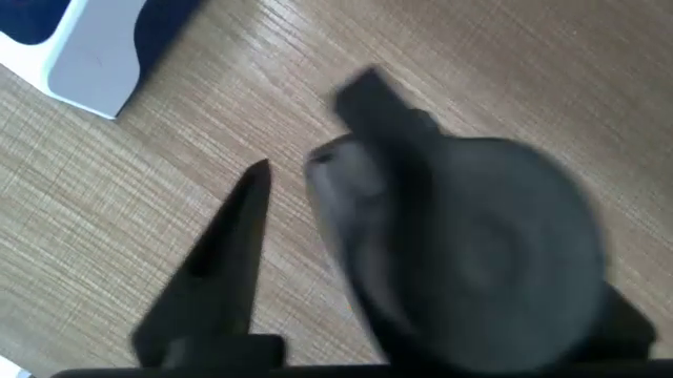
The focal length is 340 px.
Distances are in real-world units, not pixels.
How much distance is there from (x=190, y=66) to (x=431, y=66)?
128 mm

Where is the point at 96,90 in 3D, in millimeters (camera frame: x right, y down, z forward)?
(-108, -43, 154)

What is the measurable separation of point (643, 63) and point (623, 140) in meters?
0.044

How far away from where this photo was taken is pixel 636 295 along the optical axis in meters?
0.200

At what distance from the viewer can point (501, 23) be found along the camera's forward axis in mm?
188

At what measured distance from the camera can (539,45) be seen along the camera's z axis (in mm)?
190

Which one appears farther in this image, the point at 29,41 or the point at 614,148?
the point at 614,148

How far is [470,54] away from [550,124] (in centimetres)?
6.1

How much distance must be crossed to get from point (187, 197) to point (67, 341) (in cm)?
10.0

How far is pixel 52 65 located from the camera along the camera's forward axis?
0.127 m

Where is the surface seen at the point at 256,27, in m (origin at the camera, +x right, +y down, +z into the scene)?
(-0.042, -0.084, 0.180)

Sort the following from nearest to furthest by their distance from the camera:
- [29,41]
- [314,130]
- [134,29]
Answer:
[29,41] < [134,29] < [314,130]

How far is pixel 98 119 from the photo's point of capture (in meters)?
0.177

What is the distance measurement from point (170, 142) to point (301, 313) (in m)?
0.115

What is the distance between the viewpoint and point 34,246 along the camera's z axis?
0.584ft

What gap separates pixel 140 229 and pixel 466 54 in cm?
19.9

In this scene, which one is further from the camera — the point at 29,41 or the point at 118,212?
the point at 118,212

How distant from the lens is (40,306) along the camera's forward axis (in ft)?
0.588

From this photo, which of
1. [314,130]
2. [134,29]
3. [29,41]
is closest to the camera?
[29,41]

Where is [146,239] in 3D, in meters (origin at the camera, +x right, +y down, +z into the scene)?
(-0.100, 0.028, 0.181)

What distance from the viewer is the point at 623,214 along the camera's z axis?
19.8cm

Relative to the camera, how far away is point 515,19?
18.9cm
